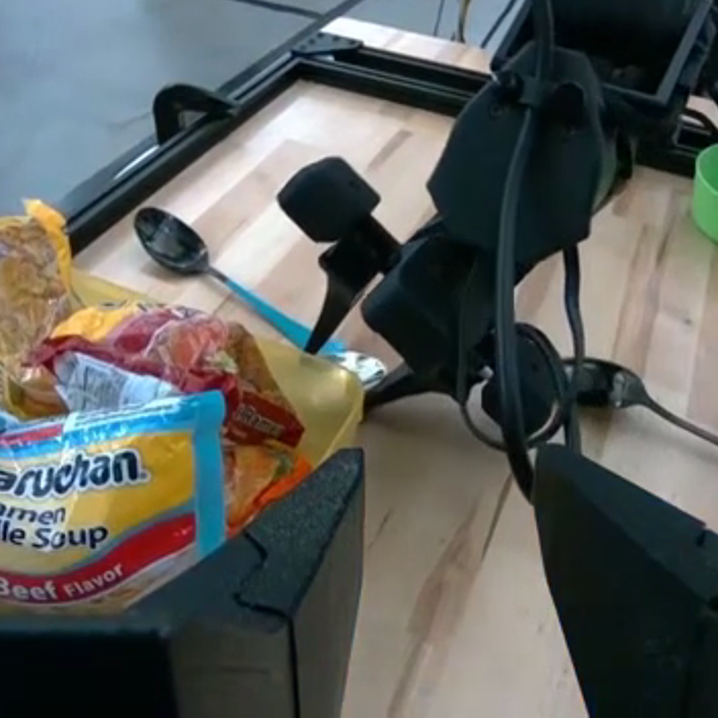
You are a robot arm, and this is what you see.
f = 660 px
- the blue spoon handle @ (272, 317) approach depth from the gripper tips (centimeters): 34.5
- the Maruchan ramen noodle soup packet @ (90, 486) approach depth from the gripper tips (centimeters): 11.8
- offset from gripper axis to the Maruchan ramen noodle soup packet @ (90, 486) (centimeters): 12.2 left, 7.4 down
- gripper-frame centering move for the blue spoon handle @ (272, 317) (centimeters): 9.3 left, 7.6 down
